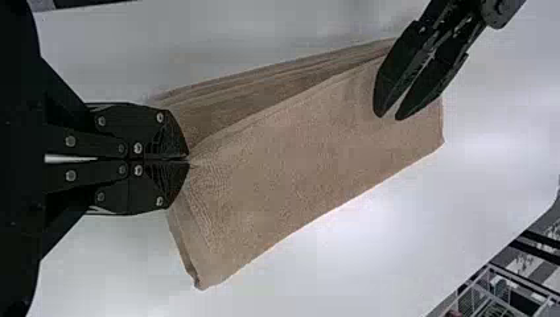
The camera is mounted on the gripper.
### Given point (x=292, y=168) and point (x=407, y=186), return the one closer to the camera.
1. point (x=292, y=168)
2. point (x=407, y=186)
1.

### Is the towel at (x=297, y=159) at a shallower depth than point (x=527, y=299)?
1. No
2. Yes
2.

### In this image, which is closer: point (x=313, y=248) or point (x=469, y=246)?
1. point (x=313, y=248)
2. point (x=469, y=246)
1.

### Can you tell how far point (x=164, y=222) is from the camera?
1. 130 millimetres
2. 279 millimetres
2.

